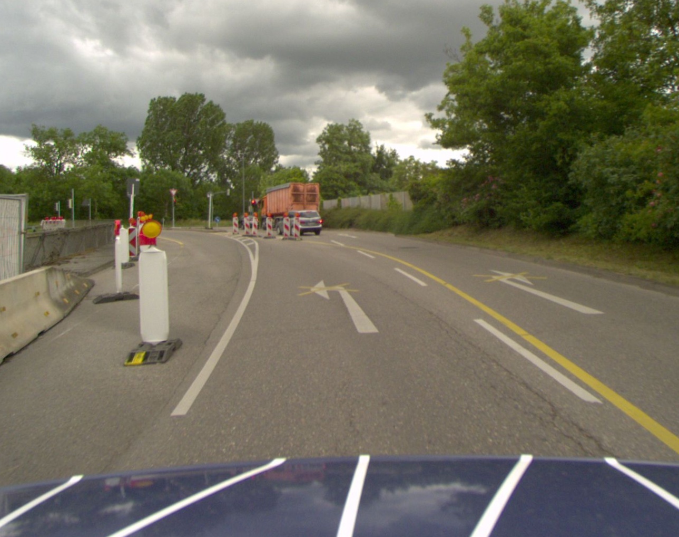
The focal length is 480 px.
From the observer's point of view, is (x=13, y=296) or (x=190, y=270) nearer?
(x=13, y=296)

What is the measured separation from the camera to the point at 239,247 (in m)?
22.6

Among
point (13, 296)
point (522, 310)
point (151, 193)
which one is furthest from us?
point (151, 193)

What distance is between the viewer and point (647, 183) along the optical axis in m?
10.2

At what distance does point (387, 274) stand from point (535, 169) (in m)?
6.74

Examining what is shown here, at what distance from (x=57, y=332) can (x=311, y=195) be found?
31497mm

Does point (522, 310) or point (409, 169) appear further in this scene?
point (409, 169)

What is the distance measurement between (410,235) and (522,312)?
1793 cm

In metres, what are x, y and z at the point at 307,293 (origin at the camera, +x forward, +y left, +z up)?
(10.23, 0.64, -0.49)

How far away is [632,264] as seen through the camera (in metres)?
11.1

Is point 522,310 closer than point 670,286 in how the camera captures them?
Yes

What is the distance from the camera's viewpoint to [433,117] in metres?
22.8

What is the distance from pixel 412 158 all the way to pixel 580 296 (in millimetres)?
22886

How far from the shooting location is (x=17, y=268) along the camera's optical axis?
27.7 feet

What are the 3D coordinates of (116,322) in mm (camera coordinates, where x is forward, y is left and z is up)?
(8345, 3685, -854)

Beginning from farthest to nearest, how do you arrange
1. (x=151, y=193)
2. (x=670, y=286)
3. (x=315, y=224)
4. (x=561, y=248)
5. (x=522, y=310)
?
1. (x=151, y=193)
2. (x=315, y=224)
3. (x=561, y=248)
4. (x=670, y=286)
5. (x=522, y=310)

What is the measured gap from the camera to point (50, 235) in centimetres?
1512

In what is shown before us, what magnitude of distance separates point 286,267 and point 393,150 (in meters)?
58.0

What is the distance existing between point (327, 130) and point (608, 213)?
57.1 metres

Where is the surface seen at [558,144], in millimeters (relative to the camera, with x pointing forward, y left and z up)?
(13697, -6573, 3707)

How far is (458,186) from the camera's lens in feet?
70.2

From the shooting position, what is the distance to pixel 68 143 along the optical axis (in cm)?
7485

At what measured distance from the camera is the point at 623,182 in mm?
10472
